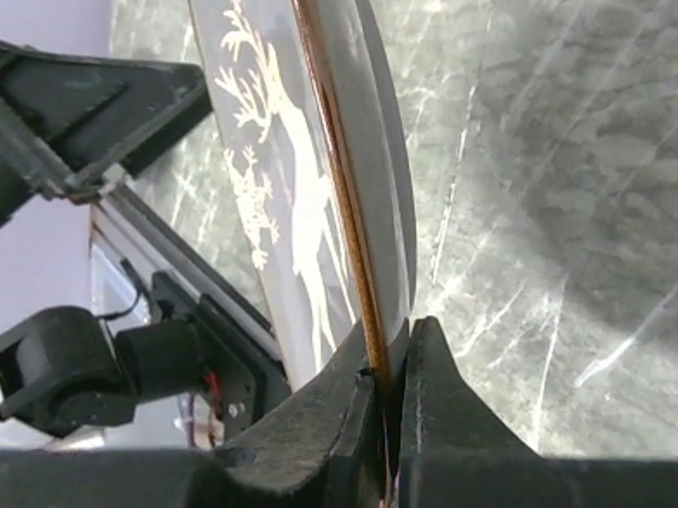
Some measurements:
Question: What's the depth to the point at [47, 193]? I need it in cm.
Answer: 34.9 centimeters

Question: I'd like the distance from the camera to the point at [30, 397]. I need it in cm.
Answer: 48.9 centimeters

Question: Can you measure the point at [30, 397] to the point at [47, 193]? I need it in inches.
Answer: 7.9 inches

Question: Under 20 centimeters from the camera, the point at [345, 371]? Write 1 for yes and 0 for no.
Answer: 1

